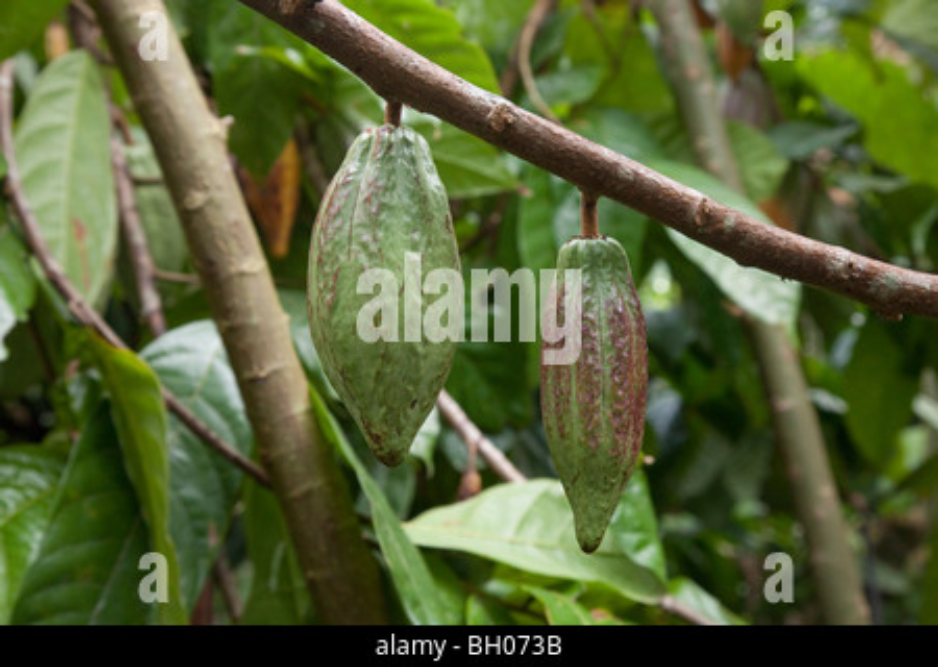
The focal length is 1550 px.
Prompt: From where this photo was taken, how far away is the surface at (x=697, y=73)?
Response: 138.6 cm

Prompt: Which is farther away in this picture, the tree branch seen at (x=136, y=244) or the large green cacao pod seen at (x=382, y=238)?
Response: The tree branch

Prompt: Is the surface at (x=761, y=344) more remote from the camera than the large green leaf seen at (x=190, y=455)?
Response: Yes

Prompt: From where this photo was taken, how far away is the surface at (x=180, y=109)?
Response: 101.9 cm

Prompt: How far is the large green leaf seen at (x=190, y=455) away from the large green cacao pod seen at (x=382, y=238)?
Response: 44.7 cm

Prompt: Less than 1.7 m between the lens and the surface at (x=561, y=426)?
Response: Yes

